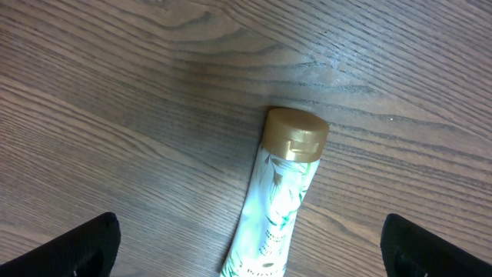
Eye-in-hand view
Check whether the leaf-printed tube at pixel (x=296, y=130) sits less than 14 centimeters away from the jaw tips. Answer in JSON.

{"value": true}

